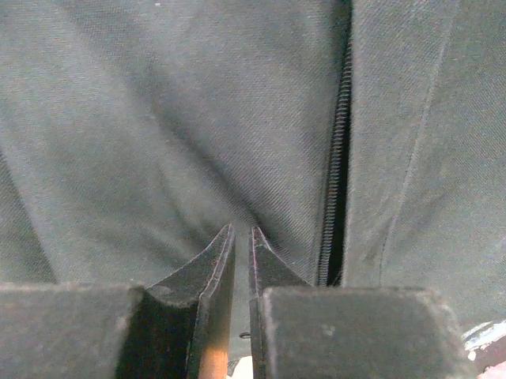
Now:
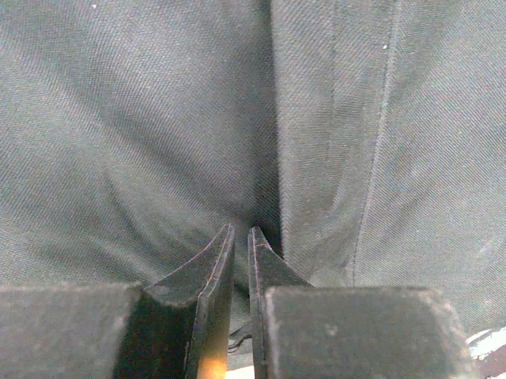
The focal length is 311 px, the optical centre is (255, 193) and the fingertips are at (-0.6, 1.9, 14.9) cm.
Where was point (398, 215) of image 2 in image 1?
[424, 211]
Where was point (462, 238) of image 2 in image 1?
[480, 233]
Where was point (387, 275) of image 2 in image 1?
[409, 267]
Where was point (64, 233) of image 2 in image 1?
[119, 218]
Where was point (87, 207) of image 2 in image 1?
[140, 194]
